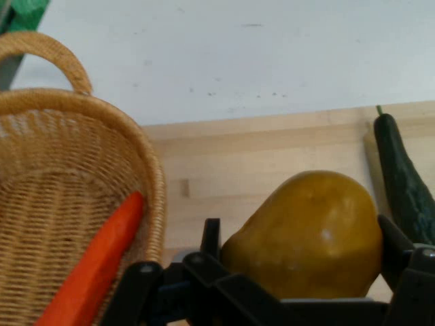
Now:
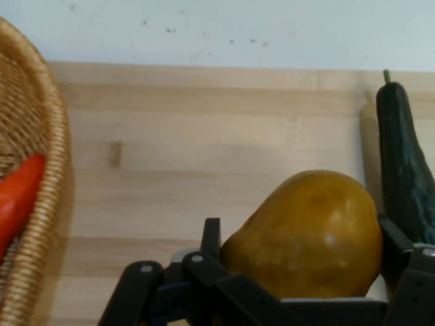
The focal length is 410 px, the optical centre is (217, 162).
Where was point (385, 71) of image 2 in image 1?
[378, 106]
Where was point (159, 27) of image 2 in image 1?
[202, 92]
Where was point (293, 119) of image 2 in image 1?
[313, 149]
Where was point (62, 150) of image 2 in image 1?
[163, 184]
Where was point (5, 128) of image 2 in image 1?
[106, 177]
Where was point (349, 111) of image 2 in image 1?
[355, 138]
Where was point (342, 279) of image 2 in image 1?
moved
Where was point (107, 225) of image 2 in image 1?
[187, 239]
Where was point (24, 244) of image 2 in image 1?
[150, 244]
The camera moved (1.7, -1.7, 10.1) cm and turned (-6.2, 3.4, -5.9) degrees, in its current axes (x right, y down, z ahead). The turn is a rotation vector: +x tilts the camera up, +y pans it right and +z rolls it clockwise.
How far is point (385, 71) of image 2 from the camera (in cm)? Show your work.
Match in image 1: (378, 106)
Lens distortion: small
With the camera's turn undone = (378, 106) rotated by (6.2, -3.4, 5.9) degrees = (360, 77)
Disparity in x = 360 - 385 = -25 px
Pixels from centre = 360 - 217 = 143 px
Depth = (focal length * move right - pixels from centre * move ahead) / disparity = (410 * 1.7 - 143 * 10.1) / (-25) = (697 - 1444.3) / (-25) = -747.3 / (-25) = 29.9 cm
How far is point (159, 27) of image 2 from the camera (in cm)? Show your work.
Match in image 1: (202, 92)
Lens distortion: small
With the camera's turn undone = (202, 92) rotated by (6.2, -3.4, 5.9) degrees = (187, 43)
Disparity in x = 187 - 159 = 28 px
Pixels from centre = 187 - 217 = -30 px
Depth = (focal length * move right - pixels from centre * move ahead) / disparity = (410 * 1.7 - (-30) * 10.1) / 28 = (697 - (-303)) / 28 = 1000 / 28 = 35.7 cm
